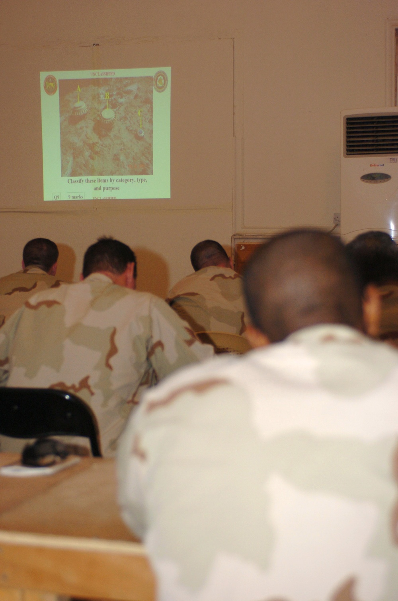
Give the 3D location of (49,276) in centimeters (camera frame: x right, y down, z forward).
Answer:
(-94, -15, 346)

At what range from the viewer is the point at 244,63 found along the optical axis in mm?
4672

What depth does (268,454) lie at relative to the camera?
2.02 feet

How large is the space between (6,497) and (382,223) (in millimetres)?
3833

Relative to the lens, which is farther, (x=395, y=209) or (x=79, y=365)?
(x=395, y=209)

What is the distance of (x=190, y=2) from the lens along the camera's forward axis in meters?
4.70

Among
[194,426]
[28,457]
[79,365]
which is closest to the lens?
[194,426]

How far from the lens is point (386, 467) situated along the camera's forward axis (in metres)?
0.64

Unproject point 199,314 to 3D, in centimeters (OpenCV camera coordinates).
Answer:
(1, 8, 302)

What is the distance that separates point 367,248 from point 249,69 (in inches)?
133

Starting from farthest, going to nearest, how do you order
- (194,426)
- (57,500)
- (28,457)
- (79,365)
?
(79,365) → (28,457) → (57,500) → (194,426)

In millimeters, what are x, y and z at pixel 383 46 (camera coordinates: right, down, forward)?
(1517, -2085, 4496)

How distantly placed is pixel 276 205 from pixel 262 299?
13.3 feet

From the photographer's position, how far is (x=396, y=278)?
1790 millimetres

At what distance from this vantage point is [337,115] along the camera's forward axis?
4.60 metres

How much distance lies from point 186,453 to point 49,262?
11.1 ft

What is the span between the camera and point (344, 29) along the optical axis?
4539mm

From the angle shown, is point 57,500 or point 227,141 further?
point 227,141

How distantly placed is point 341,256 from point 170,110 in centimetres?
434

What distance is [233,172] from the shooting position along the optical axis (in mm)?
4758

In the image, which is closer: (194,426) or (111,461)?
(194,426)

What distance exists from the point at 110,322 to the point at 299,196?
3297mm

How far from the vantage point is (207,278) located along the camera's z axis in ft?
10.4
